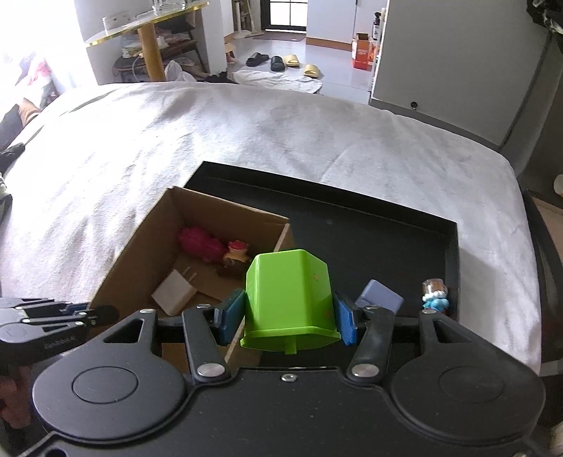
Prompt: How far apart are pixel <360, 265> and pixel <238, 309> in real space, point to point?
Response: 260 mm

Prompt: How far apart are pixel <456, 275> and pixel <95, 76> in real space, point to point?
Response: 1976 mm

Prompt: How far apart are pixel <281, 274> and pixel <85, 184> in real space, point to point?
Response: 576 mm

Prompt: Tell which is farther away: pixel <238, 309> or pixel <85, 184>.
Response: That's pixel <85, 184>.

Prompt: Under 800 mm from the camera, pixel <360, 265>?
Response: Yes.

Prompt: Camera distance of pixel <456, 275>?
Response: Around 304 mm.

